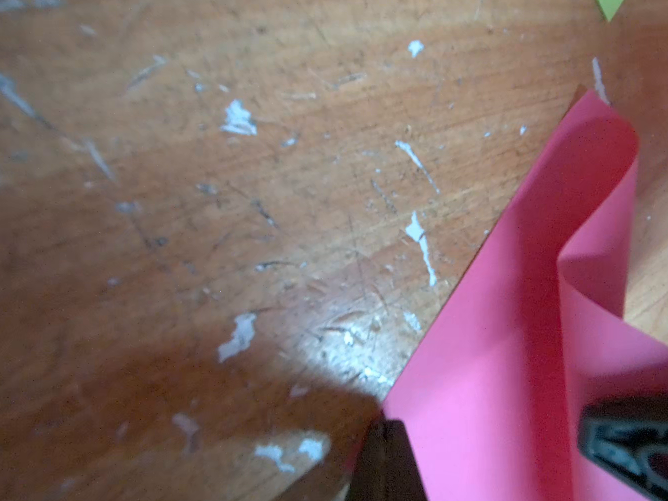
How far is the surface at [265, 167] away from the surface at [176, 92]? A rough figure will do.
approx. 2 centimeters
Between the surface at [131, 23] and the surface at [611, 324], what's closest to the camera?
the surface at [131, 23]
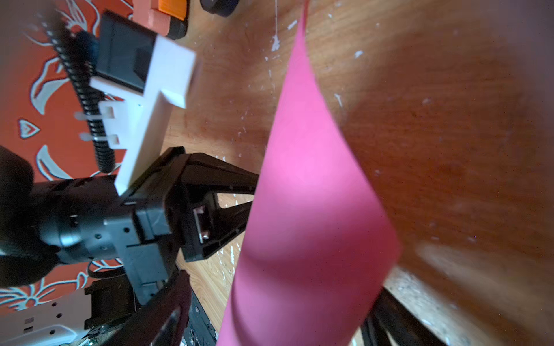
How far is the surface at [191, 58] away from the surface at [77, 307]? A rough figure will do.
approx. 42 centimeters
Between the surface at [191, 58] and the surface at [64, 95], what's closest to the camera?
the surface at [191, 58]
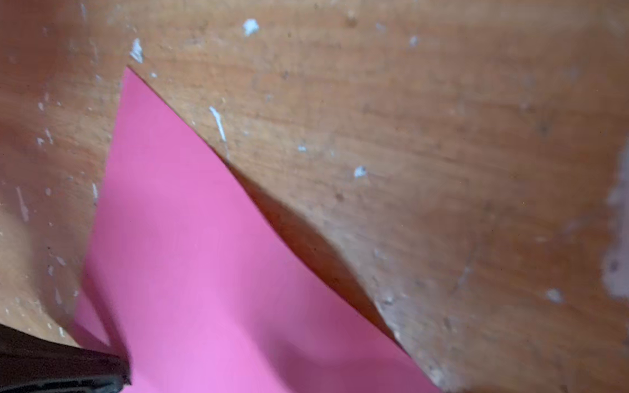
How far is the surface at [128, 185] away from the surface at [95, 72]? A rough figure will do.
approx. 4 centimeters
Between the surface at [95, 72] and the surface at [565, 300], what's closest to the camera?
the surface at [565, 300]
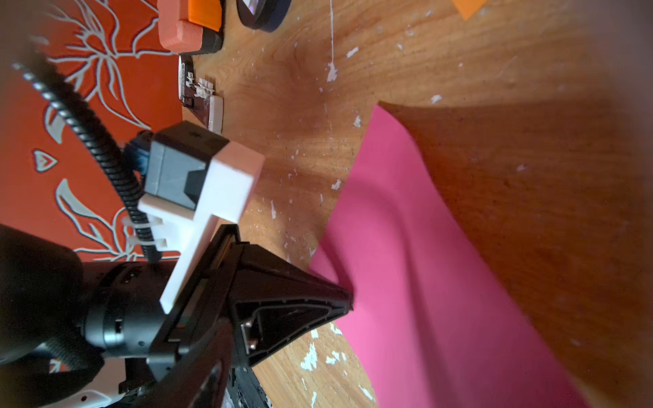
How far is the surface at [576, 271] away from the surface at [238, 253]? A rough figure will do.
approx. 17 centimeters
Between the surface at [106, 146] and the surface at [146, 332], what's closest to the camera?
the surface at [106, 146]
